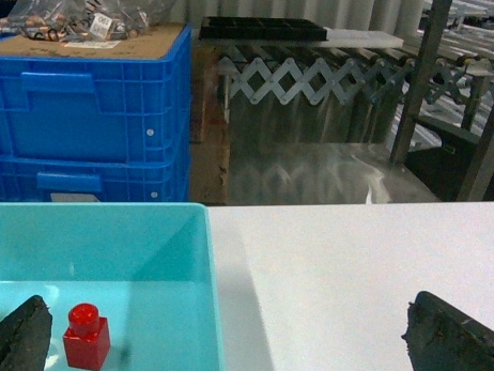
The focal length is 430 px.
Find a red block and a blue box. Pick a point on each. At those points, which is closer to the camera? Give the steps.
Red block: pixel (86, 338), depth: about 36.6 cm
Blue box: pixel (135, 260), depth: about 47.7 cm
Comparison: 36.6 < 47.7
Answer: red block
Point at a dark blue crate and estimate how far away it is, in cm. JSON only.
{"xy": [119, 110], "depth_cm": 63.3}
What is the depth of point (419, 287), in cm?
50.2
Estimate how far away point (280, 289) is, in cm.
48.7
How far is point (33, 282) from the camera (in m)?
0.485
